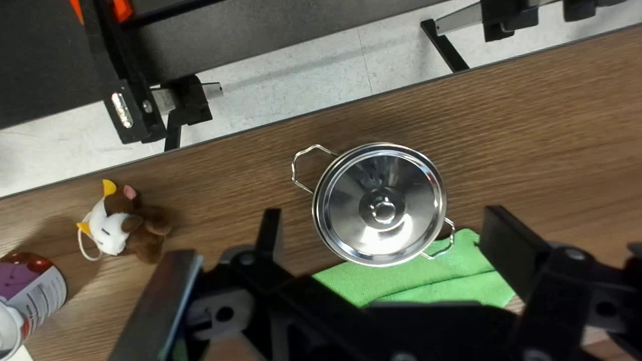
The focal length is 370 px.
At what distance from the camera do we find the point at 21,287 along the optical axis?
0.290 metres

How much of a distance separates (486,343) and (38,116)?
316 millimetres

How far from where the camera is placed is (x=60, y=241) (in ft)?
1.046

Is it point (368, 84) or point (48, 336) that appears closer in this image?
point (48, 336)

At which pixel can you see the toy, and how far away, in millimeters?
[128,223], 278 millimeters

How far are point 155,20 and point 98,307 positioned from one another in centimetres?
26.2

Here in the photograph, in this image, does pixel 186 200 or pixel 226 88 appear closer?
pixel 186 200

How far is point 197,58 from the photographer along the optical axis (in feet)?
0.793

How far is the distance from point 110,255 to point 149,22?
0.204 metres

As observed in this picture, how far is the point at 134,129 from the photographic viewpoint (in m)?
0.208

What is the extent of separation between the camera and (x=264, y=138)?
29.7 centimetres

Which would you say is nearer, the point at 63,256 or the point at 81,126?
the point at 63,256

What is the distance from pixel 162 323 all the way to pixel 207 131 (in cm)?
91.1

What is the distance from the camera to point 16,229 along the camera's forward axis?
1.030ft

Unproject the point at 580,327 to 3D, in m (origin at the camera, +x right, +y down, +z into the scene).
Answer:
(0.056, 0.032, 0.080)

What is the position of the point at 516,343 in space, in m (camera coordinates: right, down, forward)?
(0.038, 0.032, 0.073)

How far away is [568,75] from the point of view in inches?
11.31

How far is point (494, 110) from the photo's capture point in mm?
295
